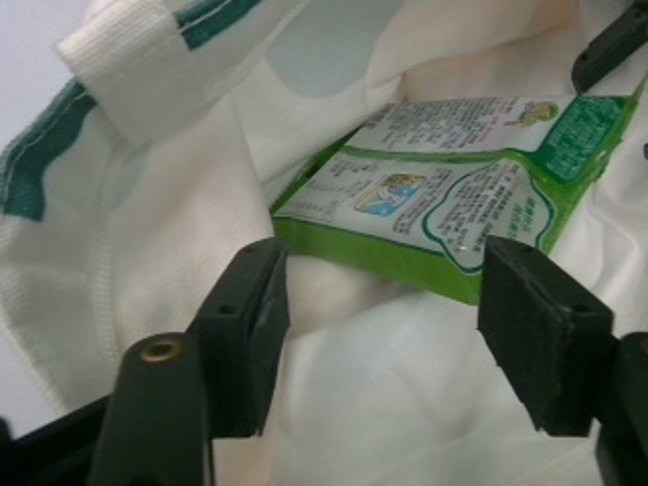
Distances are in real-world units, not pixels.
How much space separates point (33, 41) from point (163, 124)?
230mm

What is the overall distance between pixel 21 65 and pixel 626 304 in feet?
1.16

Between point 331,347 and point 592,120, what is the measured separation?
0.439ft

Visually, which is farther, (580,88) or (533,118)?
(580,88)

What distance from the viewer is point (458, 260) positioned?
5.49 inches

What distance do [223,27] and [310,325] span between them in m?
0.12

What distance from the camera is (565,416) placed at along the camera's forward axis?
0.07 metres

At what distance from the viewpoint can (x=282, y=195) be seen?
0.23 m

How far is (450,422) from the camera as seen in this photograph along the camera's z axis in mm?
177

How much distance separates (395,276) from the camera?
0.16 m

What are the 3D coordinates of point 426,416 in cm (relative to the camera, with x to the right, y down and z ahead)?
(4.1, 7.0, 17.4)

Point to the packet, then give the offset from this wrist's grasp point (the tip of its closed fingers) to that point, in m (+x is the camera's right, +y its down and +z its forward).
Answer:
(440, 217), offset (0.026, -0.016, 0.038)

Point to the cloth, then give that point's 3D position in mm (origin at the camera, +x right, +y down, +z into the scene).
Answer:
[167, 213], at (-47, -9, 134)

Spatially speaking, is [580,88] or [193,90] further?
[580,88]

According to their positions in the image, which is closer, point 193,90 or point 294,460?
point 193,90

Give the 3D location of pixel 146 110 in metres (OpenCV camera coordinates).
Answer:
(-0.042, -0.032, 0.106)

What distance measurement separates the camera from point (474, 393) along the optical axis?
0.18 m

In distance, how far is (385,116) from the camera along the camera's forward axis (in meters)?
0.23

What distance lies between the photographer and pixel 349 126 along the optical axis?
9.12 inches
